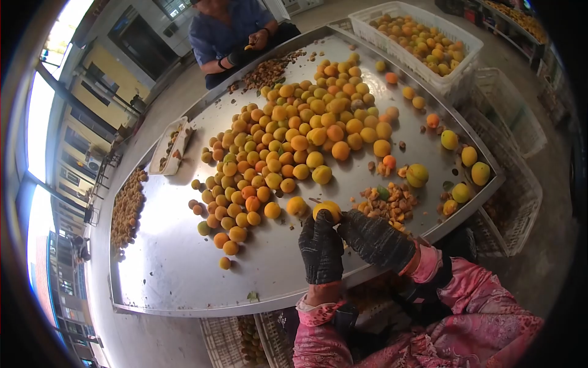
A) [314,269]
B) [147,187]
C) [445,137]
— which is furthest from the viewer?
[147,187]

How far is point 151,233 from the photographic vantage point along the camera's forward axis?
0.703 meters

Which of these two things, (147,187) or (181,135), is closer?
(181,135)

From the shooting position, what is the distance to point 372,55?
56.7cm

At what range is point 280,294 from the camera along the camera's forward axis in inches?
15.53

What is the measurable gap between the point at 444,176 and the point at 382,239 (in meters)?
0.274

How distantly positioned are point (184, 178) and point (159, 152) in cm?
28.9

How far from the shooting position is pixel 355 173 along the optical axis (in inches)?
18.73

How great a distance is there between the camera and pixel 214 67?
30.75 inches

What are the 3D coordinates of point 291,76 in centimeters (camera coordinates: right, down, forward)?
(-2.6, -41.0, 71.0)

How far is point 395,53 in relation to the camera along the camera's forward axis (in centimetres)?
45.9

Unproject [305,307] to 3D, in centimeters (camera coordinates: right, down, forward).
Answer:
(1.2, 22.1, 25.7)

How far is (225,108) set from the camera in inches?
31.17

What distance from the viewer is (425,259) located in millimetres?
214

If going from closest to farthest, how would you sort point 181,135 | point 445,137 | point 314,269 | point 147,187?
point 314,269 < point 445,137 < point 181,135 < point 147,187

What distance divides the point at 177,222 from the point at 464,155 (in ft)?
3.232

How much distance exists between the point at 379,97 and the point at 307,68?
1.139ft

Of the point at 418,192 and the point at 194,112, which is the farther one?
the point at 194,112

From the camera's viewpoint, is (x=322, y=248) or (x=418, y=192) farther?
(x=418, y=192)

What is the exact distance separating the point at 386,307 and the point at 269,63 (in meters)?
1.073

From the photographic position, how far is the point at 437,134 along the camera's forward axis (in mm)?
394

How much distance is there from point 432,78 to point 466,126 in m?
0.168

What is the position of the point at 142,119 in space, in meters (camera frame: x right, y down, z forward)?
(-3.182, -1.135, 2.738)
